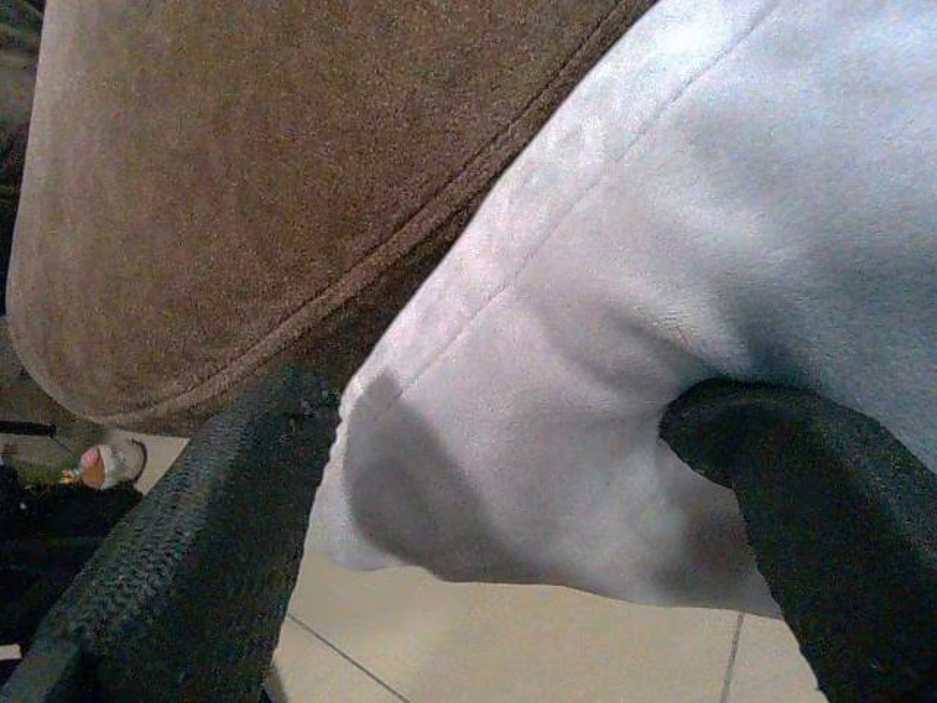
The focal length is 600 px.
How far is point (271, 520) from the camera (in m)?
0.075
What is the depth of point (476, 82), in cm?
12.2
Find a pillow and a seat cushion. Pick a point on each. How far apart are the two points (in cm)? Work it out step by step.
Pillow: pixel (721, 213), depth ≈ 8.4 cm
Seat cushion: pixel (255, 172), depth ≈ 15.0 cm
Offset in the image plane ≈ 9.4 cm
Depth offset = 15.0 - 8.4 = 6.6 cm
Straight-line distance = √(offset in the image plane² + depth offset²) = √(9.4² + 6.6²) = 11.5 cm
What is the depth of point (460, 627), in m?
0.573
